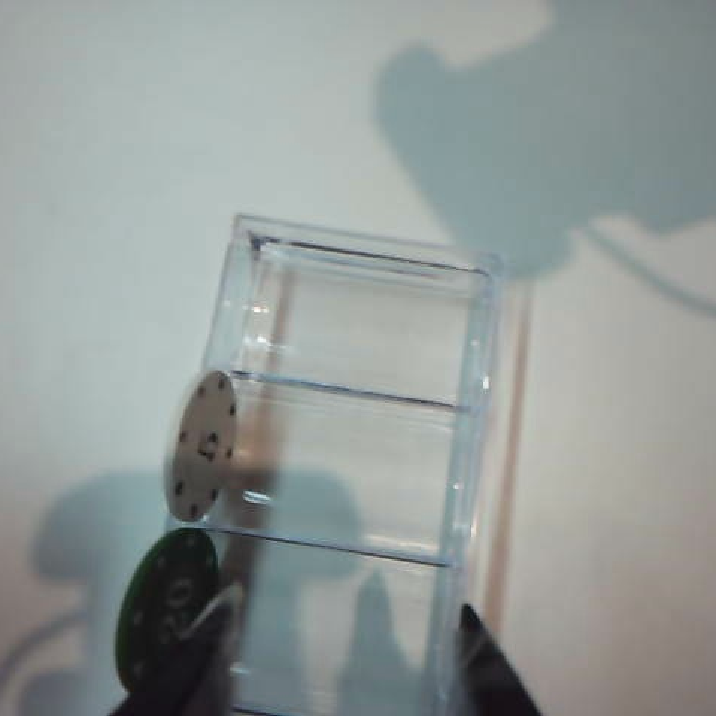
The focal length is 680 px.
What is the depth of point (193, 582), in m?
0.170
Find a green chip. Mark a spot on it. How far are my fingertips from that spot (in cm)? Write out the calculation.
Where the fingertips would meet: pixel (343, 631), depth ≈ 9.5 cm
Green chip: pixel (173, 585), depth ≈ 16.1 cm
Ahead = object depth - fingertip depth = 16.1 - 9.5 = 6.6 cm
Right of the fingertips ≈ -4.7 cm
Down from the fingertips ≈ 1.6 cm
Distance = sqrt(ahead^2 + right^2 + down^2) = sqrt(6.6^2 + (-4.7)^2 + 1.6^2) = 8.3 cm
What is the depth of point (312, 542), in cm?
18.8
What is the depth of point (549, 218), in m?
0.214
